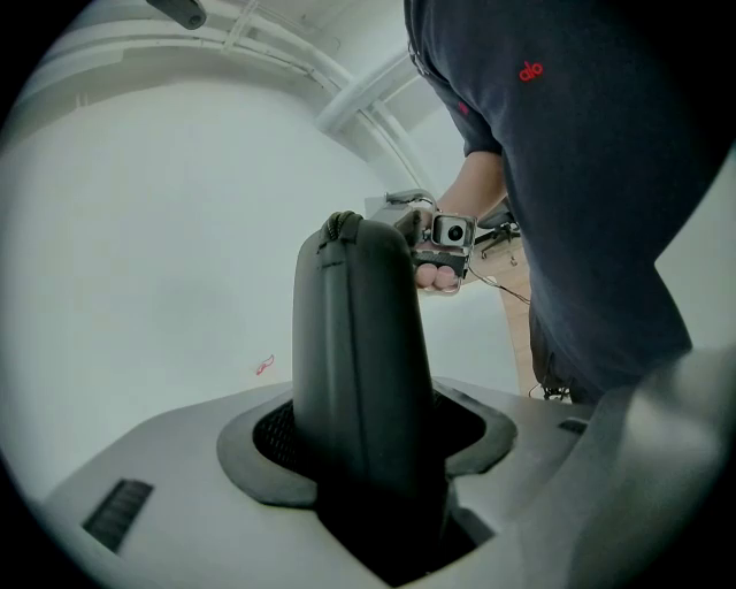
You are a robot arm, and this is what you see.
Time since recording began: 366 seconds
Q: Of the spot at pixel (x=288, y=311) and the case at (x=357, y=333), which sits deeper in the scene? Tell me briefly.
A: The spot at pixel (x=288, y=311).
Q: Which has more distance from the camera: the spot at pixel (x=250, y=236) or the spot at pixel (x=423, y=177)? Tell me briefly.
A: The spot at pixel (x=423, y=177) lies farther out.
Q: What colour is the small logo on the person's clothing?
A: Bright red
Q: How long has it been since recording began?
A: It has been 366 seconds since recording began.
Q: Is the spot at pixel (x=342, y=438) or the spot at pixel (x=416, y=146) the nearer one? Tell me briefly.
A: That's the spot at pixel (x=342, y=438).
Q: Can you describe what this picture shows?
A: A fisheye view from a gripper shows a dark zippered case held upright over a white surface, with a person in dark clothes standing on the right and holding a device with a camera on it.
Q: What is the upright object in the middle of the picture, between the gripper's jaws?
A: It is a dark zippered case with a rounded top.
